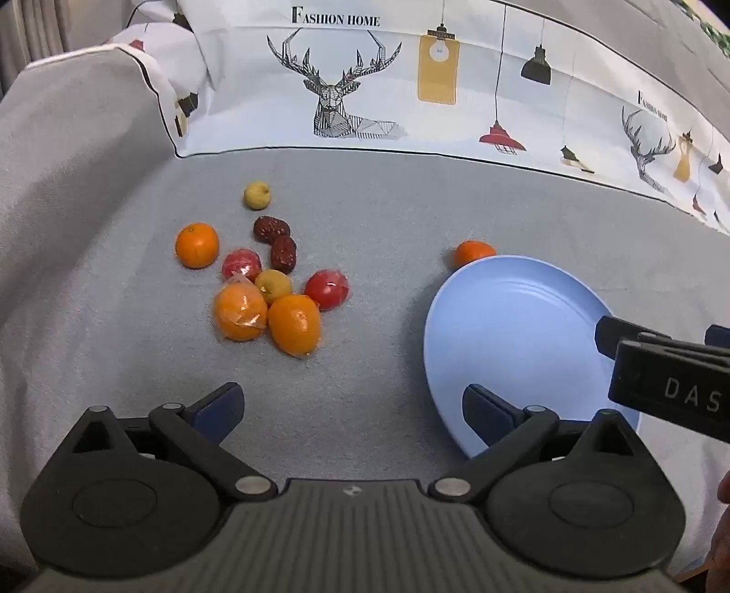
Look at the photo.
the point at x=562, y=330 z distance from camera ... 10.1 in
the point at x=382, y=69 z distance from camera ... 16.3 in
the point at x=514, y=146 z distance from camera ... 17.3 in
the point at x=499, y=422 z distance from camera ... 3.9 in
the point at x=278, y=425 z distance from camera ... 8.0 in
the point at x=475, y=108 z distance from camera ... 17.3 in
